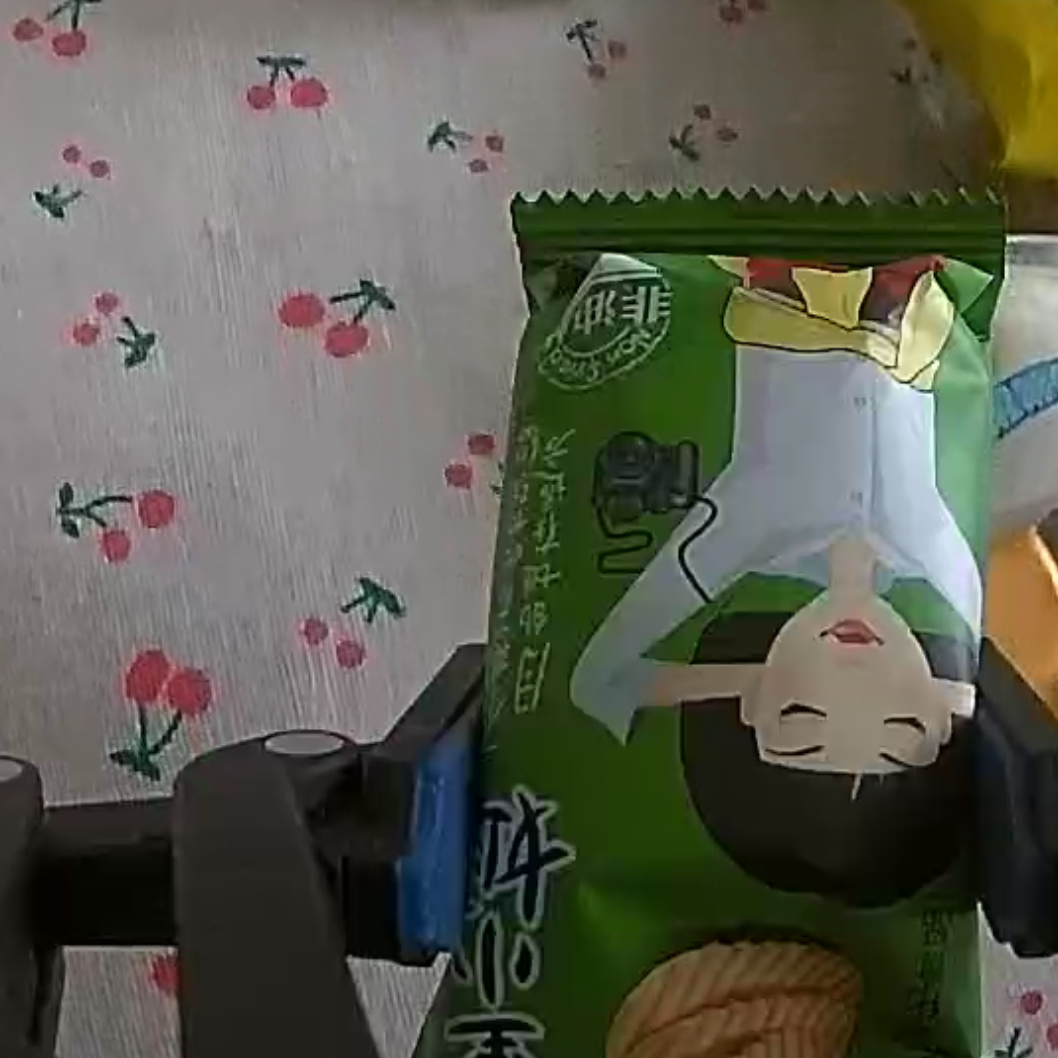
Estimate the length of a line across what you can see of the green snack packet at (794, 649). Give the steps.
True size ≈ 4.3 cm
Endpoints: (488, 640), (974, 655)
Size in pixels = √((974 - 488)² + (655 - 640)²) = 486 px
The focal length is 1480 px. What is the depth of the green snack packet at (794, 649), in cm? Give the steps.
Distance = focal length · true size / size in pixels = 1480 · 4.3 / 486 = 13.1 cm
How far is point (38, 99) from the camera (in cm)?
22.8
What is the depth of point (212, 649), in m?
0.194
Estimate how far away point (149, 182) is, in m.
0.226
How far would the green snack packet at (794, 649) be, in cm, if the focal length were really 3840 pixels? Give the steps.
Distance = focal length · true size / size in pixels = 3840 · 4.3 / 486 = 34.0 cm
